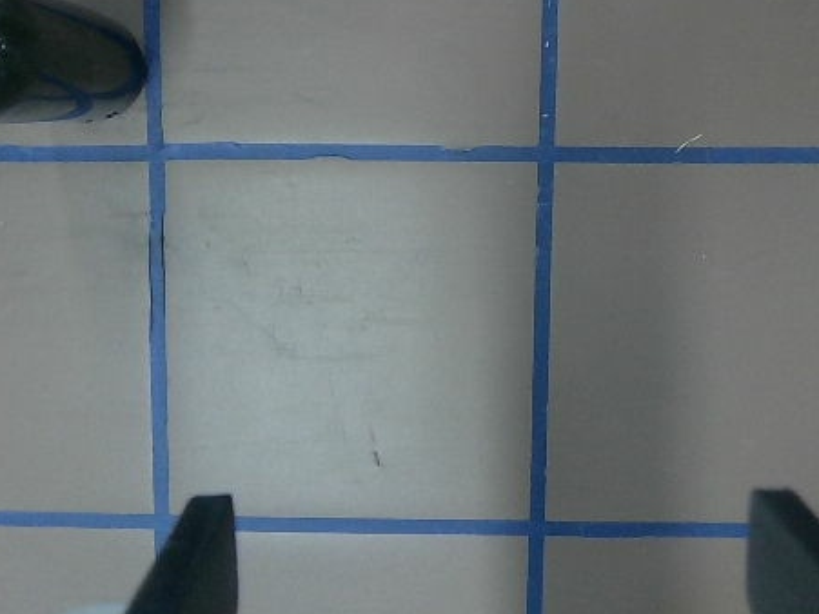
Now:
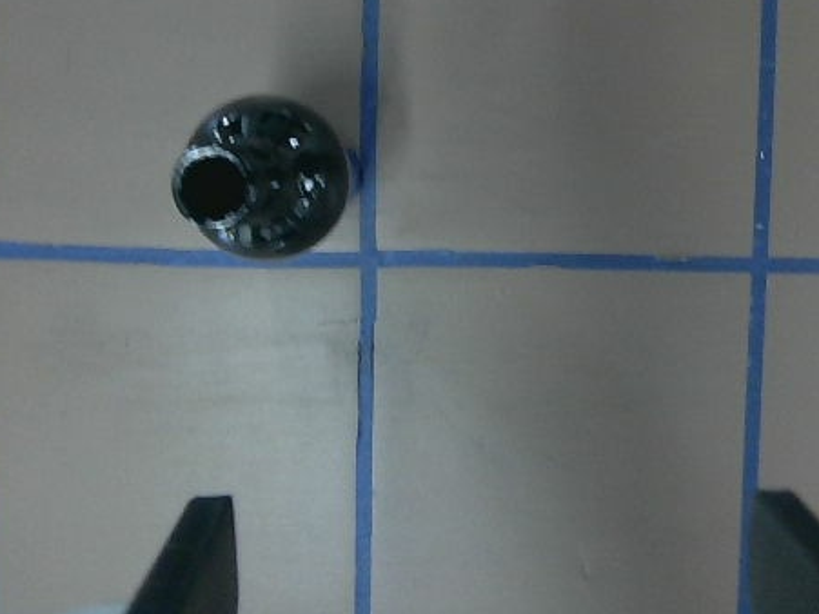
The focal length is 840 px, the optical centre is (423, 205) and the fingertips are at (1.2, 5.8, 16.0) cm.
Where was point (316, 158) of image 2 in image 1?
out of view
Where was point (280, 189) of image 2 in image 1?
out of view
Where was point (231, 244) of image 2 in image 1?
out of view
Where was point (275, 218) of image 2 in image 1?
out of view
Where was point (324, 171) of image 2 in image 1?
[4, 35]
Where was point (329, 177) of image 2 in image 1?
[12, 40]
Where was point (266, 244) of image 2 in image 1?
out of view
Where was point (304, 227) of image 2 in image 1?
out of view
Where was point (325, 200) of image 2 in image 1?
[8, 61]
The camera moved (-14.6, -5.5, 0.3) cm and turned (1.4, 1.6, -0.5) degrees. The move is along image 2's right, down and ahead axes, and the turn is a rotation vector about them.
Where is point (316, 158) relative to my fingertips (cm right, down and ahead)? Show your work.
Match in image 1: out of view, so can't triangulate
Estimated depth: about 35.2 cm
Right of the camera = (x - centre x) * depth / focal length = (316 - 423) * 35.2 / 840 = -4.5 cm
Down from the camera = (y - centre y) * depth / focal length = (158 - 205) * 35.2 / 840 = -2.0 cm
Offset = (right, down, depth) - fingertips = (-4.5, -2.0, 35.2) - (1.2, 5.8, 16.0) = (-5.7, -7.8, 19.2) cm
Between the fingers? no
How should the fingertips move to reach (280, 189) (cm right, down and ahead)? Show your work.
Match in image 1: out of view, so can't triangulate
Estimated depth: about 34.1 cm
Right of the camera = (x - centre x) * depth / focal length = (280 - 423) * 34.1 / 840 = -5.8 cm
Down from the camera = (y - centre y) * depth / focal length = (189 - 205) * 34.1 / 840 = -0.6 cm
Offset = (right, down, depth) - fingertips = (-5.8, -0.6, 34.1) - (1.2, 5.8, 16.0) = (-7.0, -6.4, 18.1) cm
Between the fingers? no
